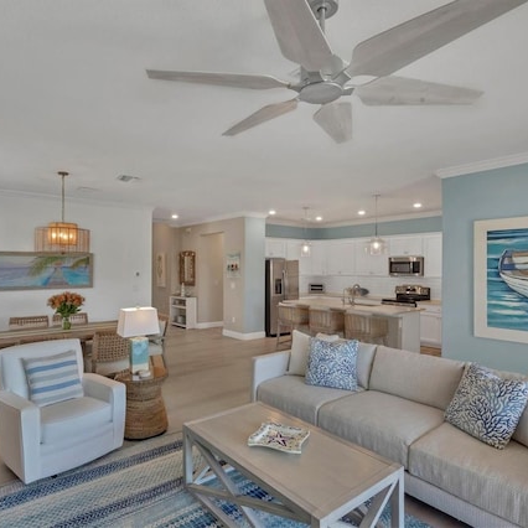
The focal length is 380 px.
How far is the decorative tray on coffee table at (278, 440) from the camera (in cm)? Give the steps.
Edges: (252, 433), (305, 442)
True size ≈ 31.1 cm
Size in pixels = √((305 − 252)² + (442 − 433)²) = 54 px
Depth = focal length × true size / size in pixels = 380 × 31.1 / 54 = 218.9 cm
